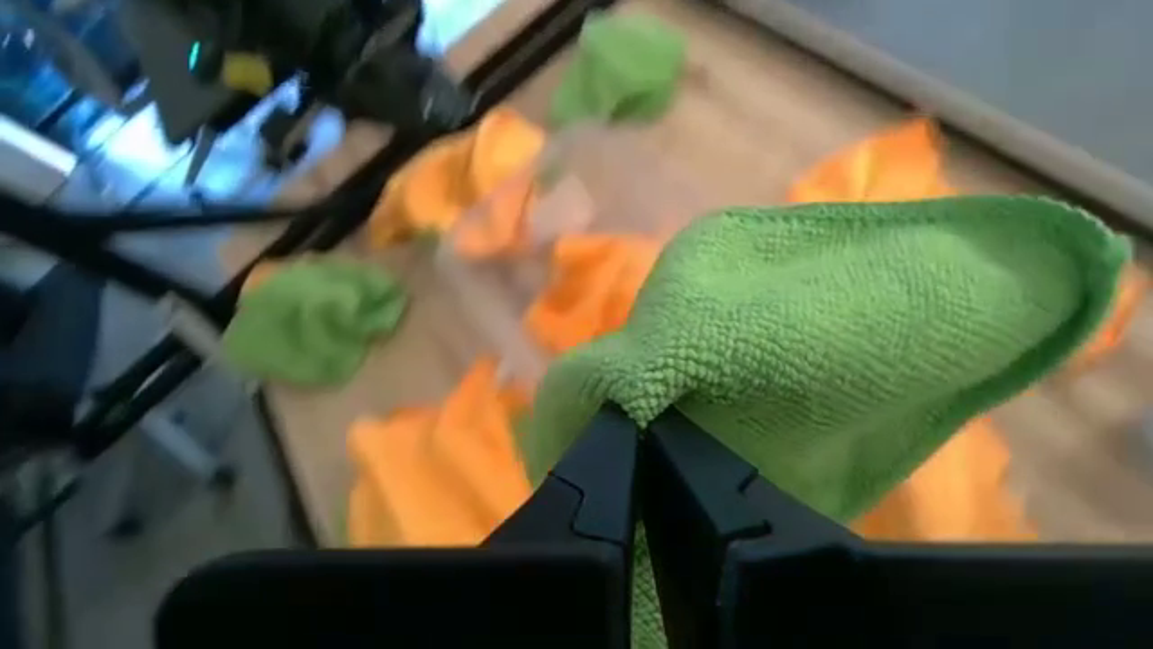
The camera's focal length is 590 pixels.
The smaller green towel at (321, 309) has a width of 16.9 cm.
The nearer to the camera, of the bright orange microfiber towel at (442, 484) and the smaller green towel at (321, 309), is the bright orange microfiber towel.
